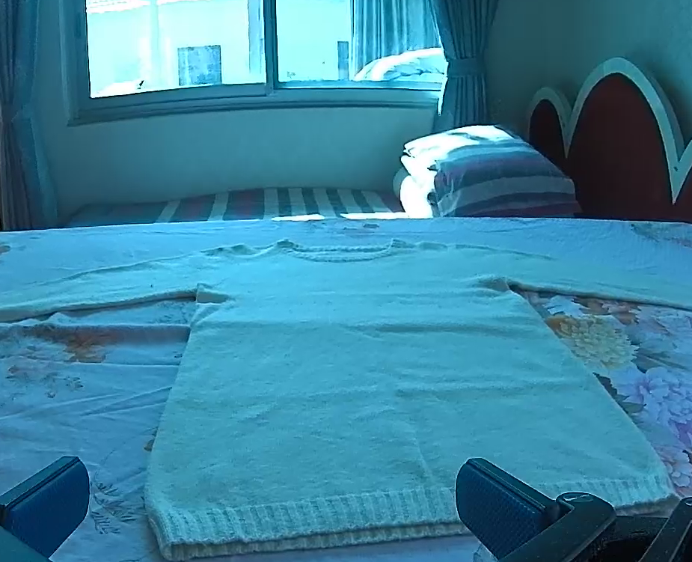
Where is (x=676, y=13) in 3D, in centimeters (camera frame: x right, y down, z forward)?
(106.9, -85.8, 140.2)

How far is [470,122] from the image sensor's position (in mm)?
2400

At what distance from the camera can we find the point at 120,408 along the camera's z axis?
429mm

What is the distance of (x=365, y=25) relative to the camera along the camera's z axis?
2.455 m

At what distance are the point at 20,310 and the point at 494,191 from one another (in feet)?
4.941

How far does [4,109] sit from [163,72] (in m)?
0.765

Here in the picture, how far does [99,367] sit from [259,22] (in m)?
2.232

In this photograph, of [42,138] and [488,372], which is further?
[42,138]

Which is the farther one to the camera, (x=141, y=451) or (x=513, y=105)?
(x=513, y=105)

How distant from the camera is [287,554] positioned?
296 millimetres

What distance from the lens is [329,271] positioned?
2.405 feet

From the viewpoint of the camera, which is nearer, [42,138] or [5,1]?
[5,1]

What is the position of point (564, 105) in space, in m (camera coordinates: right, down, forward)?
(0.914, -0.730, 2.121)

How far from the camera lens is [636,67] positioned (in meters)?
1.569

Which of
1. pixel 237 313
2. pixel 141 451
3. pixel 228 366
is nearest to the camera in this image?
pixel 141 451

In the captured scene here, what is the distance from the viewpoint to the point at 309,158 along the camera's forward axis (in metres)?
2.460

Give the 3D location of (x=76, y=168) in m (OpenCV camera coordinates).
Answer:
(-1.196, -0.530, 2.285)

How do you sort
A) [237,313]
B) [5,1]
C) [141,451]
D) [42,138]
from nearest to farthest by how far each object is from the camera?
[141,451]
[237,313]
[5,1]
[42,138]

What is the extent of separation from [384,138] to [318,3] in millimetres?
714

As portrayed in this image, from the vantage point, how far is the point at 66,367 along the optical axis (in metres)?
0.488

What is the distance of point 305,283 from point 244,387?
0.815ft

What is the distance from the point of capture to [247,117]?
93.09 inches

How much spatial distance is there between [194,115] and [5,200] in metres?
0.930
